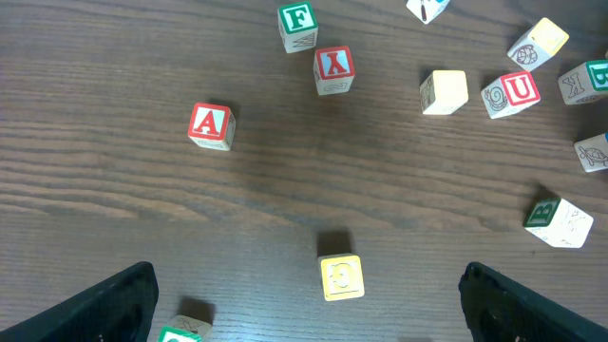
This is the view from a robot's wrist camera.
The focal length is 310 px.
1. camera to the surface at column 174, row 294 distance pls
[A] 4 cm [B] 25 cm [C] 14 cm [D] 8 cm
[B]
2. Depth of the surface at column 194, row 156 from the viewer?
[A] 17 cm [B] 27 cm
[B]
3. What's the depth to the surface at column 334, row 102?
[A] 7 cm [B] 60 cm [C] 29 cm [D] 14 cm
[C]
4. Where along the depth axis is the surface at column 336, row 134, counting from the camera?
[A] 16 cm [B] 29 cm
[B]
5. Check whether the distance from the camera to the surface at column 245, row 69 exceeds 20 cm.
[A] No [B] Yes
[B]
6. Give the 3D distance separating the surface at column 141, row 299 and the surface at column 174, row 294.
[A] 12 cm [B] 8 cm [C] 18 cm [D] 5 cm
[C]
